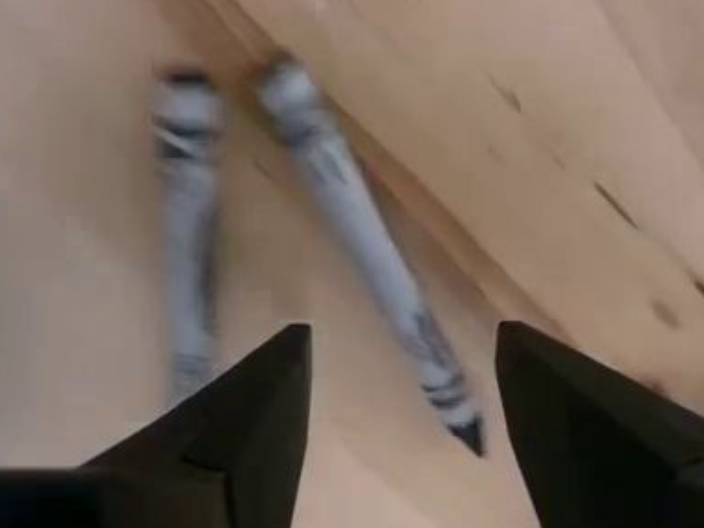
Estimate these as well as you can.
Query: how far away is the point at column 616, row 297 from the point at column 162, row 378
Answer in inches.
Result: approx. 3.7 in
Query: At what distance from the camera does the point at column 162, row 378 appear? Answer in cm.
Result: approx. 12.0 cm
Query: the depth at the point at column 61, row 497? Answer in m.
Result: approx. 0.034 m
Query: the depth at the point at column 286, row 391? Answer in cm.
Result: approx. 7.9 cm
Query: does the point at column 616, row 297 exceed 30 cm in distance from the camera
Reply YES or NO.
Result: NO
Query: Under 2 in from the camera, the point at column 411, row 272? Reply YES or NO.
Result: NO
